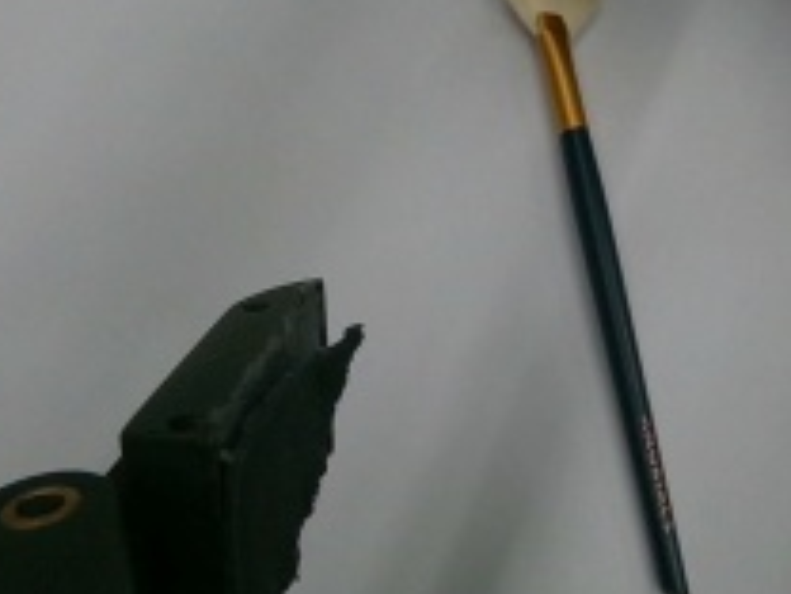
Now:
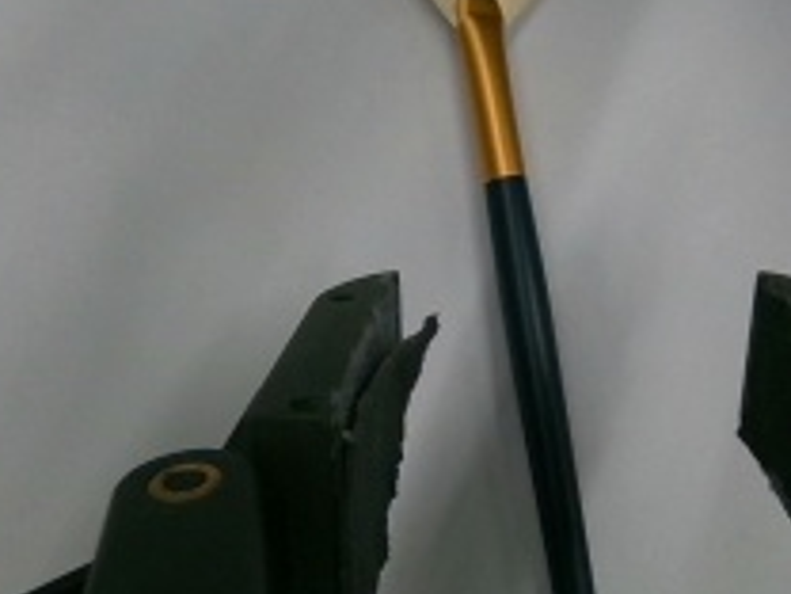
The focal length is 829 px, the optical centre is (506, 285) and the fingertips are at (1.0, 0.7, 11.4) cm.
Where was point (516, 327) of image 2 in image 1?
[597, 274]
